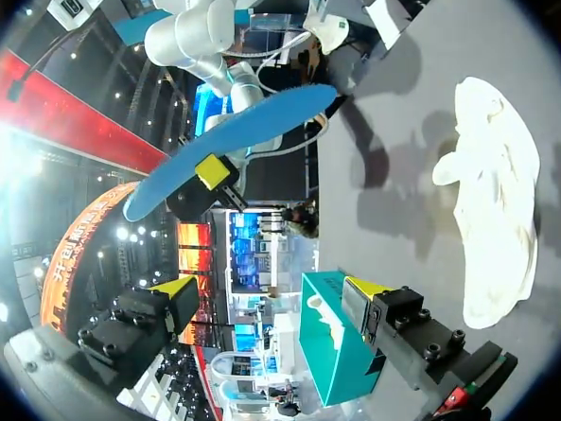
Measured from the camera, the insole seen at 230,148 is 16.5 cm away.
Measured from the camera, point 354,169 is 59.0 cm away.
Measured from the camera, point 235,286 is 642.4 cm away.
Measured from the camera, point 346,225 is 65.5 cm away.
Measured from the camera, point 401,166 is 36.6 cm away.
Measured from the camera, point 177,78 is 515.0 cm away.
